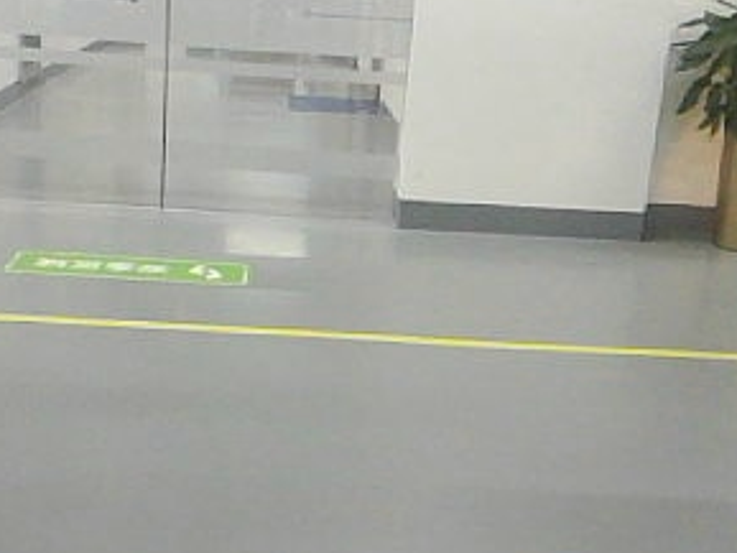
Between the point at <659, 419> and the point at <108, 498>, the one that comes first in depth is the point at <108, 498>.
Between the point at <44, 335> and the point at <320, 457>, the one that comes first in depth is the point at <320, 457>.
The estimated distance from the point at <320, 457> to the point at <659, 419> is 0.87 m.
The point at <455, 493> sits 2.46 m from the camera.
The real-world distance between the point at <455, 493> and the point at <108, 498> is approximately 0.68 m.
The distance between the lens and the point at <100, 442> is 2.54 m.
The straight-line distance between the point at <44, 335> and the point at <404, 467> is 1.13 m.
